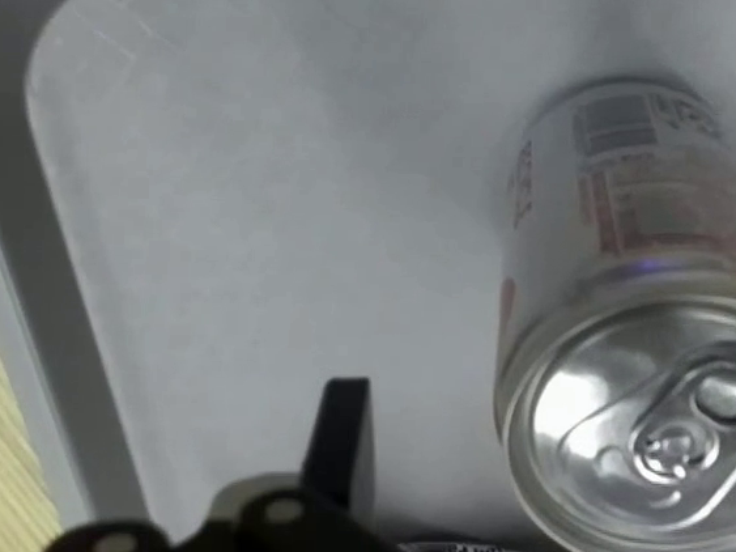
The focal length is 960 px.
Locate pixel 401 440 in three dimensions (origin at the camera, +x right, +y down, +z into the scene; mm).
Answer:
(10, 46, 269)

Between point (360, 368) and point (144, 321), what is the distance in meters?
0.059

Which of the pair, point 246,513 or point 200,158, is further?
point 200,158

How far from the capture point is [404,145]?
0.233 meters

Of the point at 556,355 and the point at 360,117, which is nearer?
the point at 556,355

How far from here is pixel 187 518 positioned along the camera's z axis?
28.7cm

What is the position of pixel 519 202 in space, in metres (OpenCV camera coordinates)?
(0.032, -0.015, 0.200)

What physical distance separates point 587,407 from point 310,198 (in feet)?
0.379

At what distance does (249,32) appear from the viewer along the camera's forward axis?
0.742ft

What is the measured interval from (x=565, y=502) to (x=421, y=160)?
106 millimetres

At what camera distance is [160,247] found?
25.2 cm

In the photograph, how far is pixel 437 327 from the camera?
253mm

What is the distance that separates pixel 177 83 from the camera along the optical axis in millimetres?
234

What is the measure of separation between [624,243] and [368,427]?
0.050 metres

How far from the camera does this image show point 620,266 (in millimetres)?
144

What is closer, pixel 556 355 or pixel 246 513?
pixel 246 513

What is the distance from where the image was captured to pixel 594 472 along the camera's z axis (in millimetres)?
148

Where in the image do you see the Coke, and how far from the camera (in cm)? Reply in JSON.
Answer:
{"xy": [677, 433], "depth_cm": 14.3}
